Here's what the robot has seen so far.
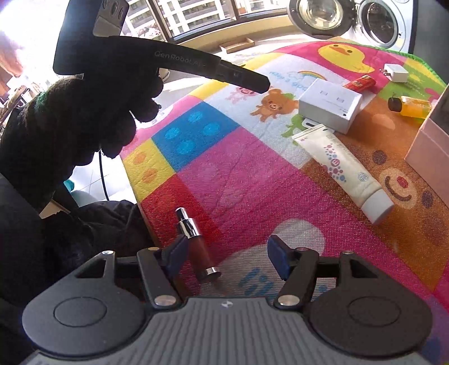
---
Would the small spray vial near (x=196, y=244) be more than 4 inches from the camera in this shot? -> Yes
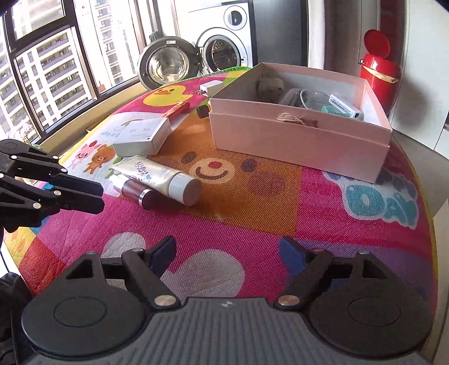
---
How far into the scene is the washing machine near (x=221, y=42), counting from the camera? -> 51.2 inches
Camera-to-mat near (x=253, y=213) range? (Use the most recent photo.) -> 7.5 inches
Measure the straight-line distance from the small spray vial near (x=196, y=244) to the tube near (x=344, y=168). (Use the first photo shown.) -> 6.0 inches
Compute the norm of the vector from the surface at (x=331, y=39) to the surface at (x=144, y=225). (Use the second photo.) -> 53.3 inches
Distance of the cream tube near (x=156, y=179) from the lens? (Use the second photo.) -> 7.8 inches
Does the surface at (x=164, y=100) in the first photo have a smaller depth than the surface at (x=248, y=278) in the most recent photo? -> No
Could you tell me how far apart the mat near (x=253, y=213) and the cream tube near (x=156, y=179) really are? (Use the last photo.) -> 3.9 inches
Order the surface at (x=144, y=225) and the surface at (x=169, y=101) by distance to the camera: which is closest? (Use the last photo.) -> The surface at (x=144, y=225)
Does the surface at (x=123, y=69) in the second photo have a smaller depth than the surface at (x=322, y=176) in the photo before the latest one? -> No
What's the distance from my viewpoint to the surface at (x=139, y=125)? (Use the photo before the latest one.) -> 12.8 inches
